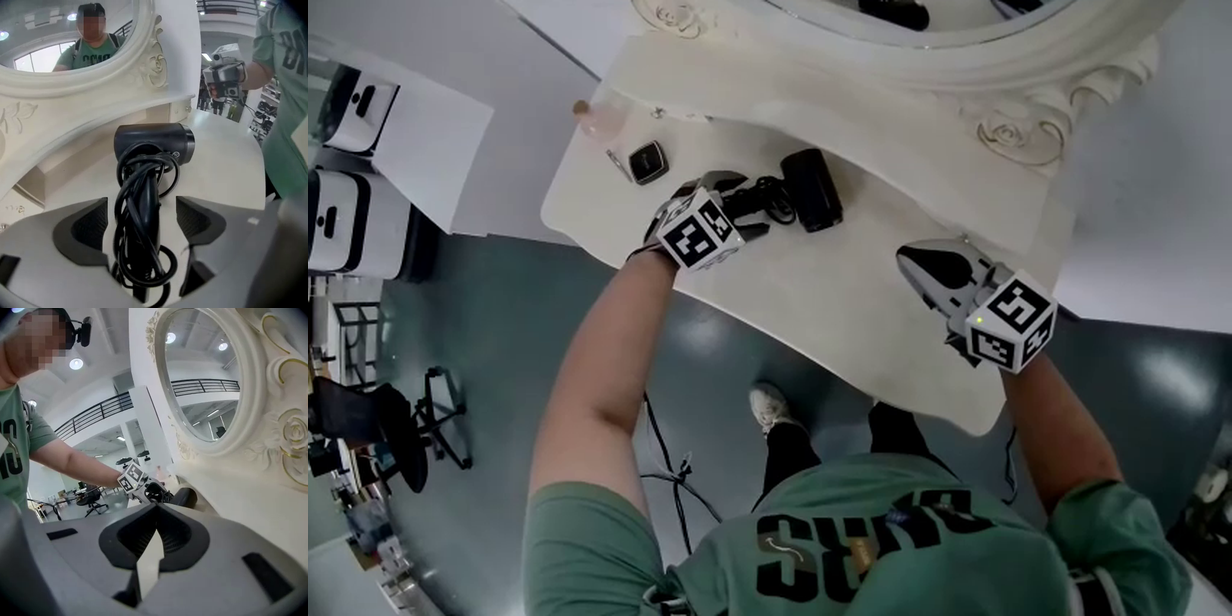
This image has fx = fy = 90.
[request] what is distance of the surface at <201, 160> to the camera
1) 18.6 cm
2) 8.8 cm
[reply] 1
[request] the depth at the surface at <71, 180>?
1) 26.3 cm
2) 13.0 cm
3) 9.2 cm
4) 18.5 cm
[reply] 2
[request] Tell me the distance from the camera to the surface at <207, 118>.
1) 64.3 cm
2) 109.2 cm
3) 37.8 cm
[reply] 3
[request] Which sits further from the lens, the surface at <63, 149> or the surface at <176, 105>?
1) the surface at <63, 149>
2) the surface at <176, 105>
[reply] 2
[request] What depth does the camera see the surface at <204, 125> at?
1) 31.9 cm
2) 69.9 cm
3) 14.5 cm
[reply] 1
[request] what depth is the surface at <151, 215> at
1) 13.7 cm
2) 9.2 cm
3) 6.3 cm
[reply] 2
